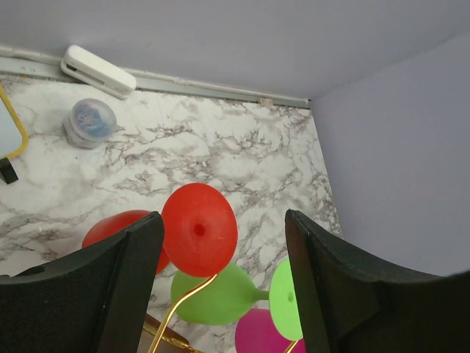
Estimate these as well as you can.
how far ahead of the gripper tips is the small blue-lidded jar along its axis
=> 8.9 inches
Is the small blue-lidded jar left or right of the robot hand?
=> left
